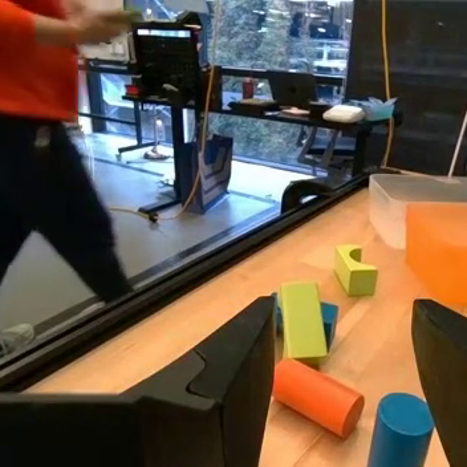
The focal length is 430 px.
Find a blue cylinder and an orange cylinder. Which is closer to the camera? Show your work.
Blue cylinder: at (400, 431), depth ~ 21.0 cm
Orange cylinder: at (317, 396), depth ~ 27.9 cm
Compare the depths: 21.0 < 27.9
Answer: blue cylinder
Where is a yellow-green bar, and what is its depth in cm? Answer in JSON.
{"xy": [301, 320], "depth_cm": 32.7}
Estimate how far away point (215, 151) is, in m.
3.049
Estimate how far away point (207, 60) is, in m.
2.371
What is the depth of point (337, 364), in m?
0.345
